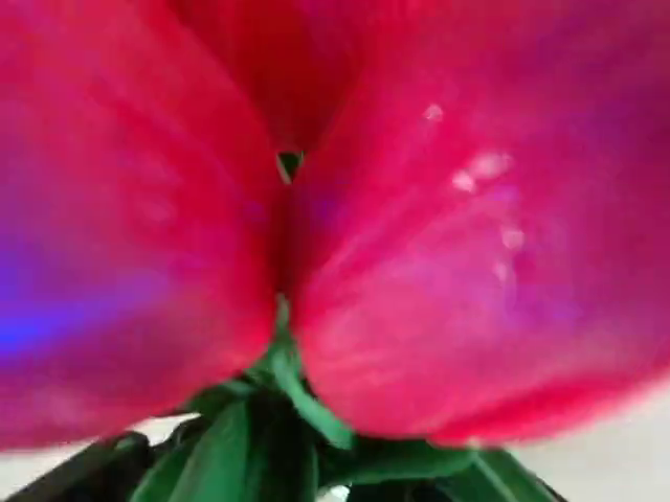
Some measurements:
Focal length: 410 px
Q: How far away from the viewer does point (553, 479) sit? Tell me briefly.
A: Close to 360 mm.
